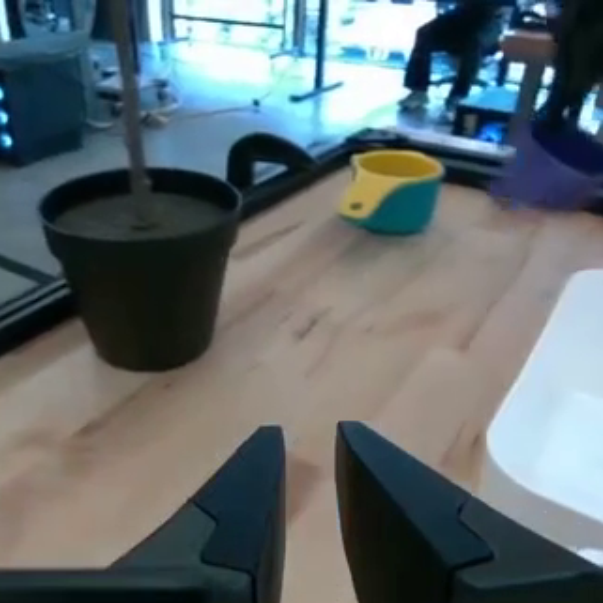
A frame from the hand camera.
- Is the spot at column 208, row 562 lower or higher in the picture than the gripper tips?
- lower
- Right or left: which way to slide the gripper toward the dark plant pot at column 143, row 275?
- left
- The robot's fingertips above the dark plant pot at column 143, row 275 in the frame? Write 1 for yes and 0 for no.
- 0
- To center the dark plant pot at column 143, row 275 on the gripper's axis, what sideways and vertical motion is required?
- left by 7.1 cm, down by 2.4 cm
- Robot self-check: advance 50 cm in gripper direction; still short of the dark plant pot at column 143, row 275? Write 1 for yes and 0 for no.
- 0
